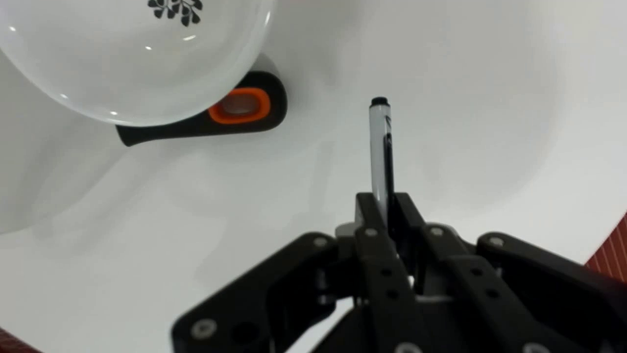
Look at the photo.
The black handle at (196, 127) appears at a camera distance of 223 millimeters.
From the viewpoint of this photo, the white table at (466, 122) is 235 millimeters away.
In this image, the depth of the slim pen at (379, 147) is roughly 164 millimeters.
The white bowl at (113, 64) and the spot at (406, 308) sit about 205 millimeters from each other.
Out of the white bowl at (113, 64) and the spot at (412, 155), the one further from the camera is the spot at (412, 155).
